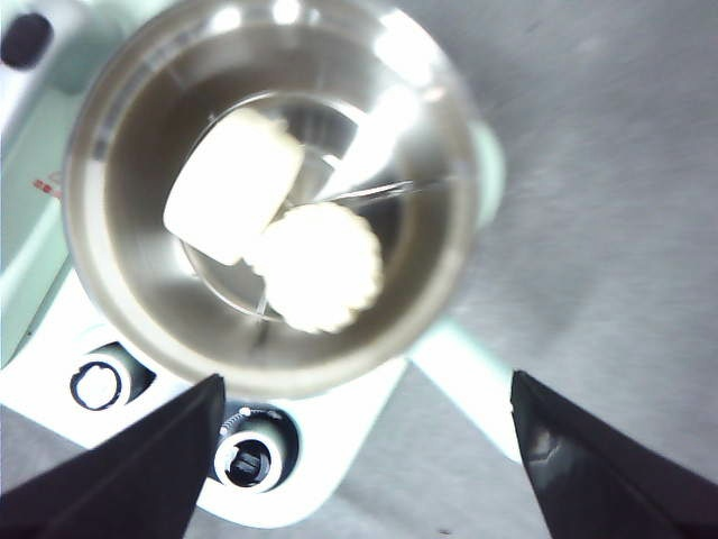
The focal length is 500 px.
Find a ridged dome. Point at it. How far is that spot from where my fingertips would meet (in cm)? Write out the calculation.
Where the fingertips would meet: at (372, 389), depth ≈ 12.3 cm
Ridged dome: at (320, 267), depth ≈ 20.7 cm
Ahead = object depth − fingertip depth = 20.7 − 12.3 = 8.4 cm
Right of the fingertips ≈ -2.1 cm
Down from the fingertips ≈ -3.0 cm
Straight-line distance = √(ahead² + right² + down²) = √(8.4² + (-2.1)² + (-3.0)²) = 9.2 cm
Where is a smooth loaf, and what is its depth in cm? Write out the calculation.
Pixel: (232, 185)
Opposite edges: (191, 246), (276, 119)
Apparent size = √((276 − 191)² + (246 − 119)²) = 153 px
Physical size ≈ 6.3 cm
Depth = focal length × physical size / apparent size = 500 × 6.3 / 153 = 20.6 cm
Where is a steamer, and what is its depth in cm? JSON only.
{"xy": [123, 280], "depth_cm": 19.2}
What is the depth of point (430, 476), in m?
0.342
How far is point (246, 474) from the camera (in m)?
0.259
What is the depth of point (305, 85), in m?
0.215
